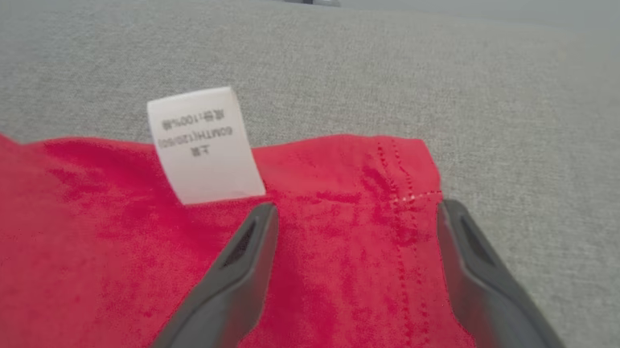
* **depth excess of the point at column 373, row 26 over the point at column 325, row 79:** 1.7 inches
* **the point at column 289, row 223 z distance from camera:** 4.8 inches
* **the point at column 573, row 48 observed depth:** 8.0 inches
